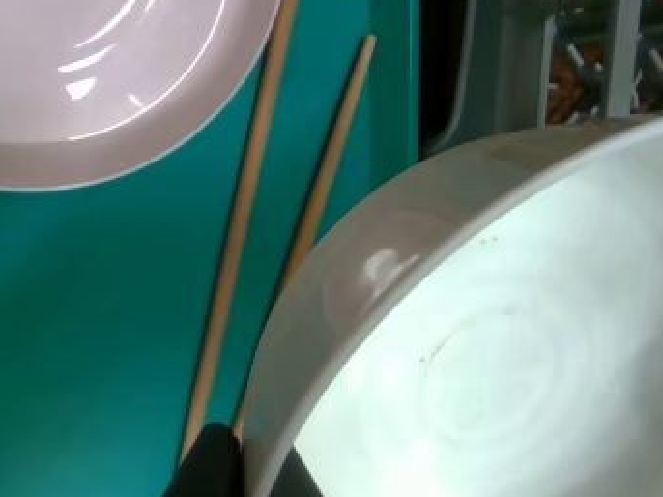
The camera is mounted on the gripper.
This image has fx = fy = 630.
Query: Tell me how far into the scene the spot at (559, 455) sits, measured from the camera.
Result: About 13.8 cm
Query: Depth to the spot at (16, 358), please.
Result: About 23.2 cm
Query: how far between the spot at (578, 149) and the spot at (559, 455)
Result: About 8.8 cm
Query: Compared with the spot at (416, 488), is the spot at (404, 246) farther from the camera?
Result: No
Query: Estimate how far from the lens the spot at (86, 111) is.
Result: About 22.3 cm
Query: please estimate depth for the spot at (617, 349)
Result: About 13.1 cm
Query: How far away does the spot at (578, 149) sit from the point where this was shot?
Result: About 7.1 cm
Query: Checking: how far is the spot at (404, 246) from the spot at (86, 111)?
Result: About 18.3 cm
